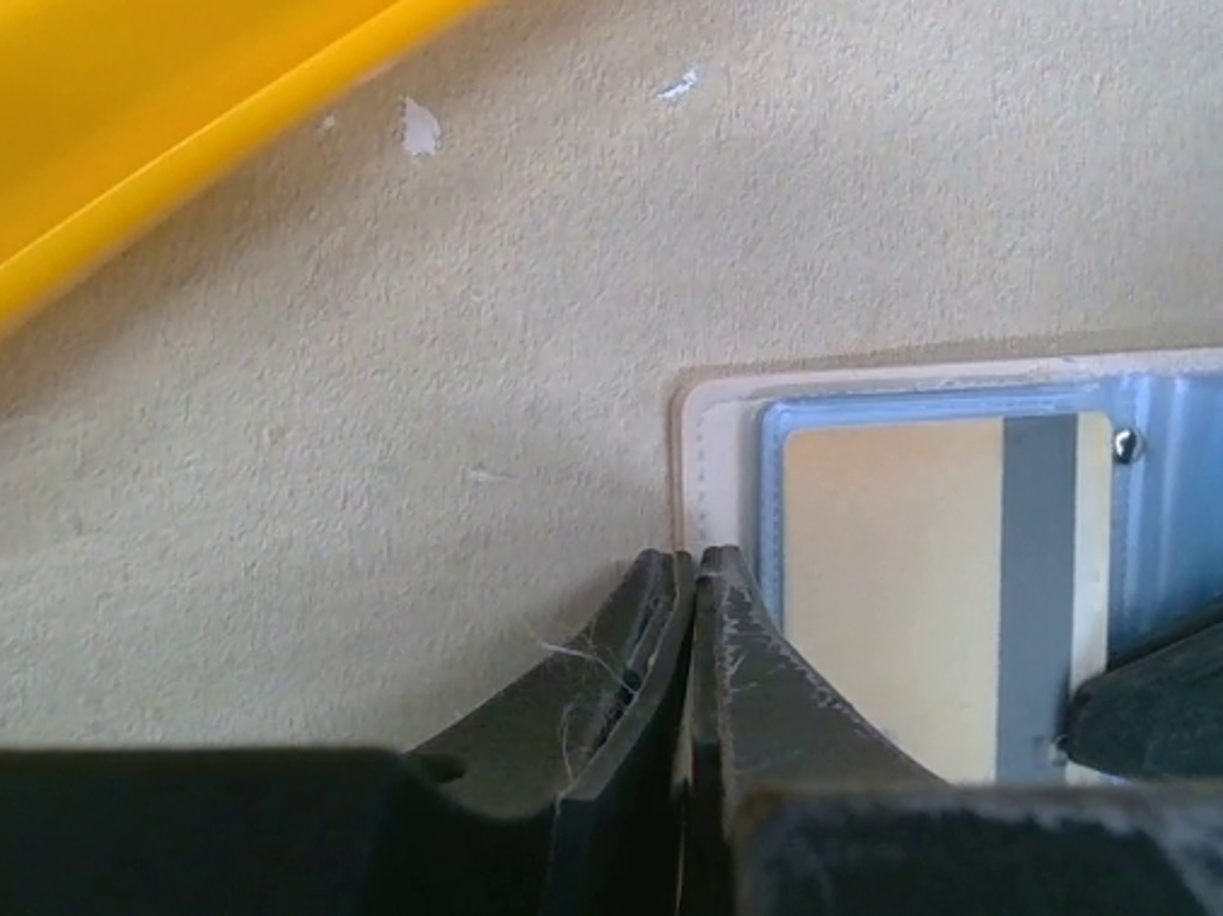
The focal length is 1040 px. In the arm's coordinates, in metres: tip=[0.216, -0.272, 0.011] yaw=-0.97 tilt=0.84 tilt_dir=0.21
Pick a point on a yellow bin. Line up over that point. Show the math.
Yellow bin: pixel (44, 1)
Where the gripper would land: (678, 565)
Offset right in the image ~ -0.069 m
Offset up in the image ~ 0.061 m
Image right, in the arm's axes = (cos(yaw), sin(yaw)) = (cos(-0.97), sin(-0.97)) = (0.565, -0.825)
Image up, in the arm's axes = (-sin(yaw), cos(yaw)) = (0.825, 0.565)
Move = offset right * image right + offset up * image up = -0.069 * (0.565, -0.825) + 0.061 * (0.825, 0.565) = (0.011, 0.091) m
Target = tip + move = (0.216, -0.272) + (0.011, 0.091) = (0.227, -0.181) m
Length of the move = sqrt(0.011**2 + 0.091**2) = 0.092 m
Already lined up (within 0.02 m)? 0.092 >= 0.02, so no
